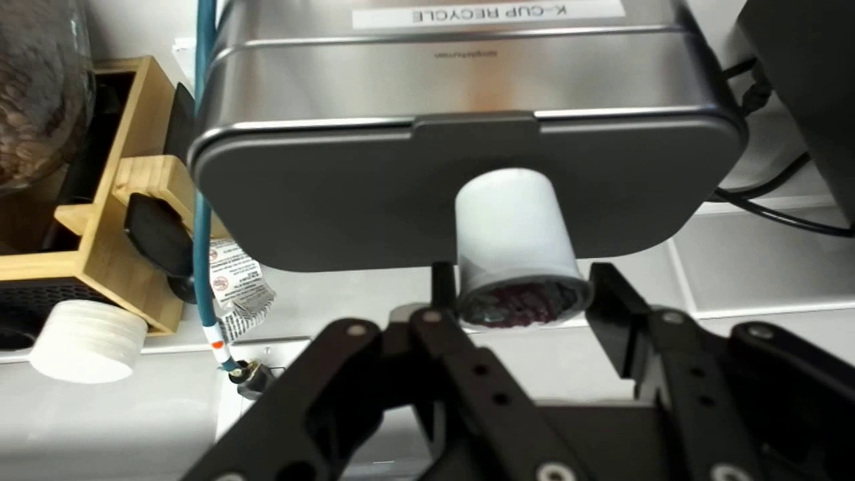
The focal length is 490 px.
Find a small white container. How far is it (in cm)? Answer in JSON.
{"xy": [511, 224], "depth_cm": 16.0}
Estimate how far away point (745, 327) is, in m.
0.12
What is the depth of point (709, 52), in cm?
21.1
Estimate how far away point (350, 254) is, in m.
0.27
